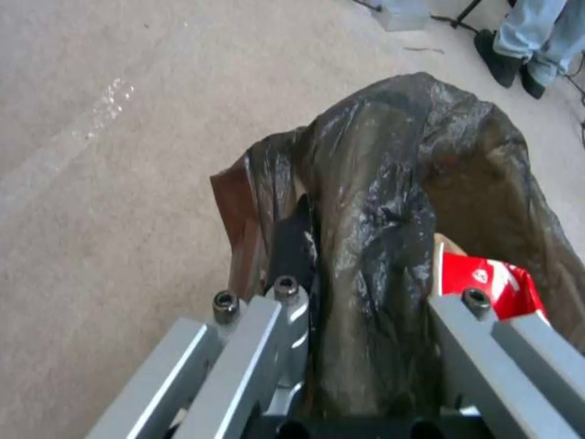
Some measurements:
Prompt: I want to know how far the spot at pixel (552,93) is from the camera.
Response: 135.8 cm

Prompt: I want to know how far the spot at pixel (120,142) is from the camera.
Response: 51.9 cm

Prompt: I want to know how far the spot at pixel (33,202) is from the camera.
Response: 43.1 cm

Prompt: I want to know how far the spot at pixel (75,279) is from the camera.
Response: 40.4 cm

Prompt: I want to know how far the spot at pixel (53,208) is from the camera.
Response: 43.7 cm

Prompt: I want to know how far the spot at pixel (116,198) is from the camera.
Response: 47.3 cm

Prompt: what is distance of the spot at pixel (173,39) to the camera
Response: 67.8 cm

